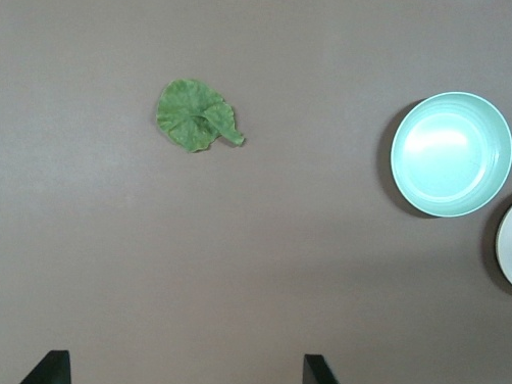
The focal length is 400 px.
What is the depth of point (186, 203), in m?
0.656
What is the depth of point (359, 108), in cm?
64.3
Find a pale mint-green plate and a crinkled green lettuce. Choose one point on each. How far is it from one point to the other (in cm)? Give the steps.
Pale mint-green plate: at (451, 154), depth ≈ 64.8 cm
Crinkled green lettuce: at (196, 115), depth ≈ 63.5 cm
Gap in the image plane ≈ 42.5 cm
Depth gap = 64.8 − 63.5 = 1.3 cm
Straight-line distance = √(gap in the image plane² + depth gap²) = √(42.5² + 1.3²) = 42.5 cm
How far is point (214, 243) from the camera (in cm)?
66.4
